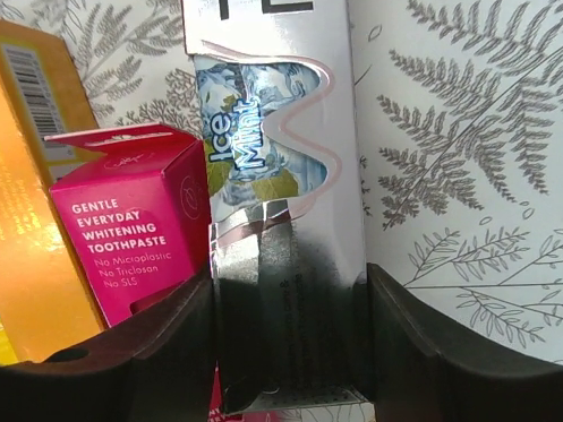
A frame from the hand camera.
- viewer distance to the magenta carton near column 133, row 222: 152 millimetres
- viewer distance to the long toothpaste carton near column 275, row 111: 126 millimetres
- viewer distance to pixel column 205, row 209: 166 millimetres
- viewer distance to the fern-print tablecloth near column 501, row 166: 175 millimetres
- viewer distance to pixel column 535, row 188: 174 millimetres
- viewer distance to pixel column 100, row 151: 176 millimetres
